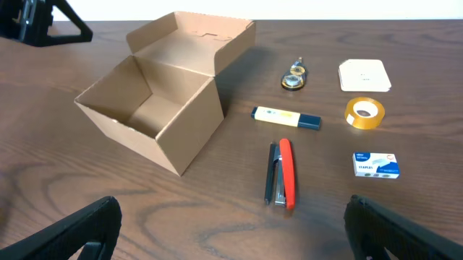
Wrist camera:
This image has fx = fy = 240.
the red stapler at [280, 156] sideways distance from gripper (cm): 7.4 to the right
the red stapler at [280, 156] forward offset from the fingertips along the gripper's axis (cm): 22.7
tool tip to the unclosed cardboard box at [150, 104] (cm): 44.3
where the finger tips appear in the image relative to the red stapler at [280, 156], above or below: below
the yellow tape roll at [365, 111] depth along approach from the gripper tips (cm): 28.3
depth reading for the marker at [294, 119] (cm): 38.9
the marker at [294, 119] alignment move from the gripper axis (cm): 10.6 to the right, 7.6 down
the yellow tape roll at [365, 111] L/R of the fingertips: right
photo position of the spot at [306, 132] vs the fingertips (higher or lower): higher
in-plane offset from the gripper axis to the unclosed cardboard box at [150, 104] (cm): 17.0 to the left, 8.7 down
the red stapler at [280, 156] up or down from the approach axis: down
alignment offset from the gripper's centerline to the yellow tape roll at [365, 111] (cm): 21.7 to the right, 5.9 down
